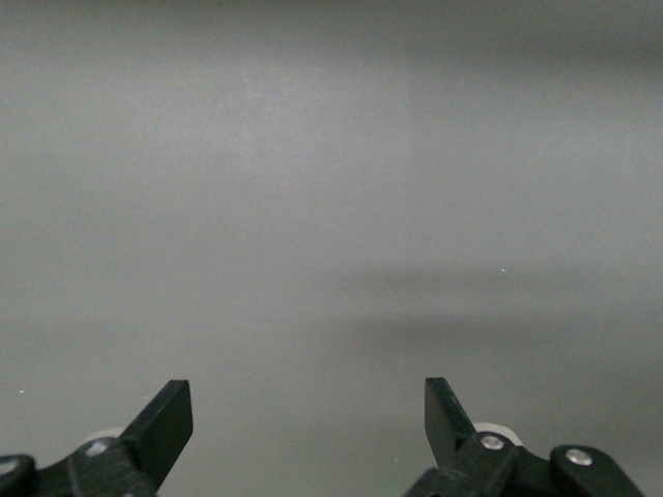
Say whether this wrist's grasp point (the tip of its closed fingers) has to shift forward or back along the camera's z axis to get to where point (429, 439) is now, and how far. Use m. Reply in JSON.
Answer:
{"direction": "back", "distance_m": 0.021}

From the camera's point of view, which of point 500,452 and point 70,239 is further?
point 70,239

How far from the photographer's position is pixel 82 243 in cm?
56.0

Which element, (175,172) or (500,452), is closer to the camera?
(500,452)

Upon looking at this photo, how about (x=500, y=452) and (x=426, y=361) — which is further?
(x=426, y=361)

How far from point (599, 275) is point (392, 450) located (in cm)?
39.3

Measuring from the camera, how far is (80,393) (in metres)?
0.600

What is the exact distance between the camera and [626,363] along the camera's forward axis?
0.576m

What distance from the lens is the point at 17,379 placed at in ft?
1.960

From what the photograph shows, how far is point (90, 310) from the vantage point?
1.891ft

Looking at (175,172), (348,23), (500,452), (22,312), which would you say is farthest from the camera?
(22,312)

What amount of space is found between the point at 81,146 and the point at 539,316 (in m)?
0.674

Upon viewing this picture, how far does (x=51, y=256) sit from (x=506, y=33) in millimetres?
682

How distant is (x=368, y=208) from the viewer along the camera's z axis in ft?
1.786

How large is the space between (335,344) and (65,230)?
0.411 metres

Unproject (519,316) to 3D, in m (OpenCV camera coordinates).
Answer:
(0.262, 0.090, 0.566)

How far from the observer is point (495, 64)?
0.509 m

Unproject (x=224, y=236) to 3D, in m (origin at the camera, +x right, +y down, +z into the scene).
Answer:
(-0.153, -0.023, 0.555)

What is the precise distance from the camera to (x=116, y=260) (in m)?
0.563

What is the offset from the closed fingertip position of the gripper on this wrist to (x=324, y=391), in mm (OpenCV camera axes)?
(-4, 143, 428)

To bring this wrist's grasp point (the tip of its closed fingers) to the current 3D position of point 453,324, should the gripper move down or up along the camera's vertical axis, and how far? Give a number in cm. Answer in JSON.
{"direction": "down", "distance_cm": 4.0}

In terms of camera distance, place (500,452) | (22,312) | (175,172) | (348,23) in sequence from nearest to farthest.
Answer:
1. (500,452)
2. (348,23)
3. (175,172)
4. (22,312)

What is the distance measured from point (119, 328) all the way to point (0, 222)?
0.717ft

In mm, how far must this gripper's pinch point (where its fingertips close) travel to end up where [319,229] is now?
398

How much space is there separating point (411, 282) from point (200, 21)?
440 mm

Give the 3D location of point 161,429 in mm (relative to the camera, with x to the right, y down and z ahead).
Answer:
(-54, 55, 125)

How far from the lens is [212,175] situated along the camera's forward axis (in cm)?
54.0
